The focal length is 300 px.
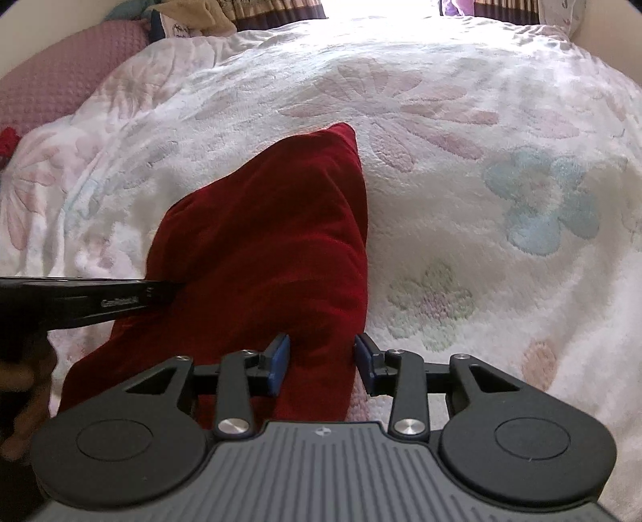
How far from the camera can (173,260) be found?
0.656ft

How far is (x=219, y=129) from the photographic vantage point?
0.452 m

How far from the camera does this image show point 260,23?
1.313 meters

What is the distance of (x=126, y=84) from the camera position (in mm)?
727

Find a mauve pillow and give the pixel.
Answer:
(60,92)

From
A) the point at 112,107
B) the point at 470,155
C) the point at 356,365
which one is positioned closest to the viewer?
the point at 356,365

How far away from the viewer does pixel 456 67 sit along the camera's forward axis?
0.448 m

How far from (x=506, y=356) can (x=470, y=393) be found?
123mm

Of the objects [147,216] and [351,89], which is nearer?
[147,216]

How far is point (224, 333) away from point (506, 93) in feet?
1.728

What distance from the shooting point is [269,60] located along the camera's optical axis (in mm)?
668

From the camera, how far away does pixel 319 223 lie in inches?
7.12

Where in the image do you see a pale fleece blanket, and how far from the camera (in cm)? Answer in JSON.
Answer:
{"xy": [501, 249], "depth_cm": 20.7}

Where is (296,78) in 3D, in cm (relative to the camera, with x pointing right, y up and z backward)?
(-4.9, 39.5, -52.6)

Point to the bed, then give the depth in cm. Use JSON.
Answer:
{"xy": [461, 100], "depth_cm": 35.7}

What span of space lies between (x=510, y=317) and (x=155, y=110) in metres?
0.912

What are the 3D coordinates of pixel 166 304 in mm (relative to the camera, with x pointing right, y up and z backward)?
(-105, -24, -185)

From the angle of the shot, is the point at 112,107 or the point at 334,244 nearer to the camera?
the point at 334,244

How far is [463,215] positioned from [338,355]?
17.2 centimetres

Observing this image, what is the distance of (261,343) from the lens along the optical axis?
0.148 m
